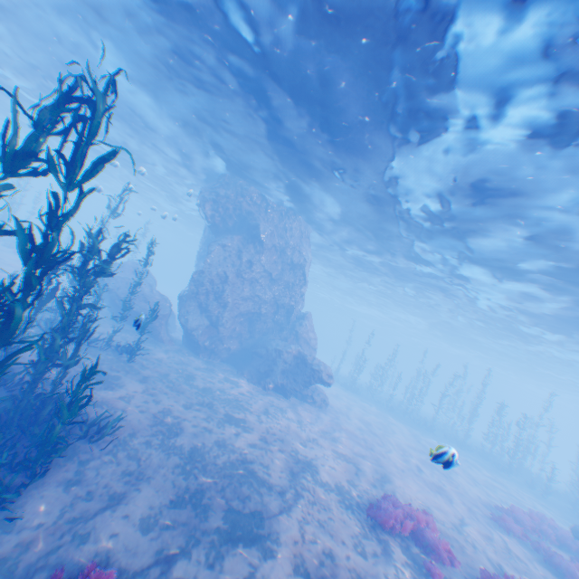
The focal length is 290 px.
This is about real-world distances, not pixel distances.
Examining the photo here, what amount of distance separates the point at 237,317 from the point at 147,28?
15.6m

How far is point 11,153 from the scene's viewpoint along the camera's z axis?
5.16 metres

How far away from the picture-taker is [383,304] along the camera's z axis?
44719 millimetres

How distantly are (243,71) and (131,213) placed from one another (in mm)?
71090

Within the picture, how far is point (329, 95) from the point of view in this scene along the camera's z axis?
1057 cm

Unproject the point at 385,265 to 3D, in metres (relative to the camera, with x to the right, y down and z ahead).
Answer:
(8.76, -2.18, 26.31)

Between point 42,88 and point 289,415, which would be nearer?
point 289,415

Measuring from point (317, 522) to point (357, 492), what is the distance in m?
3.27

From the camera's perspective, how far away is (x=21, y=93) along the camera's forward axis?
24172mm

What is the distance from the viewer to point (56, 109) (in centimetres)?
557

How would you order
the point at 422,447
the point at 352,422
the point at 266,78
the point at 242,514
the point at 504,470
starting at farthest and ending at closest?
the point at 504,470 > the point at 422,447 > the point at 352,422 > the point at 266,78 > the point at 242,514

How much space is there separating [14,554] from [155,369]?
878cm

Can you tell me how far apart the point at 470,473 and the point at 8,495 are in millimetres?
25244

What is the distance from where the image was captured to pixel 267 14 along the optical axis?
869cm

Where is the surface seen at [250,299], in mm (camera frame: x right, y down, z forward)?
(-2876, 760, 21156)

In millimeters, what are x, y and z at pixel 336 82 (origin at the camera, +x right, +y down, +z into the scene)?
(1599, -7096, 9938)

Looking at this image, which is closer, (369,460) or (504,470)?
(369,460)

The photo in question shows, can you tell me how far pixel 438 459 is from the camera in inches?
249

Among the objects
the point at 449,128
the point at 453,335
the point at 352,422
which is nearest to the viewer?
the point at 449,128

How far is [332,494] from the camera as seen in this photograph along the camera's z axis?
960 centimetres

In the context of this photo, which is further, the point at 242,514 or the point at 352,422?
the point at 352,422

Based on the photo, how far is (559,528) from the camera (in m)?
14.5

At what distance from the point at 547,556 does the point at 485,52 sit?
1823 cm
